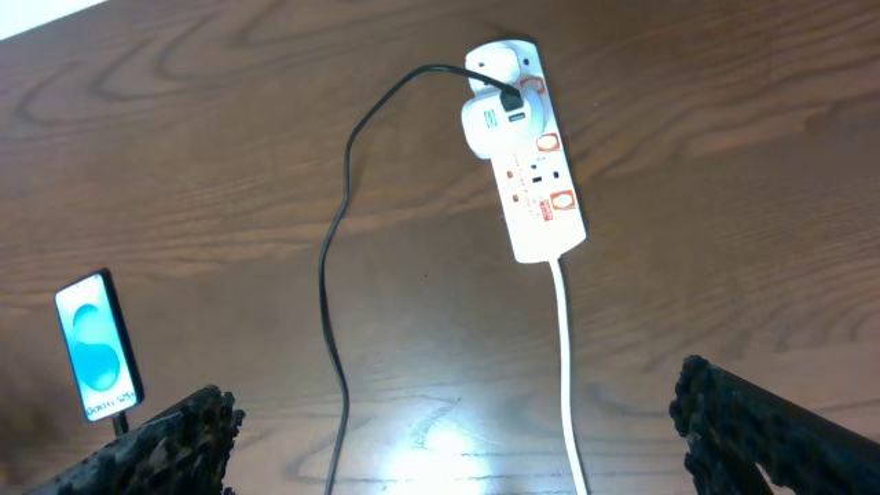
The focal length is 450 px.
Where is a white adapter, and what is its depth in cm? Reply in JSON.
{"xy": [514, 138], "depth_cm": 37.5}
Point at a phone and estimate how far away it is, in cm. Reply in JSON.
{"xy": [87, 301], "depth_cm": 50.7}
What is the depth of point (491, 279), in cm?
42.7
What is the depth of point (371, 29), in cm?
46.5
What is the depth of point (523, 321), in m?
0.419
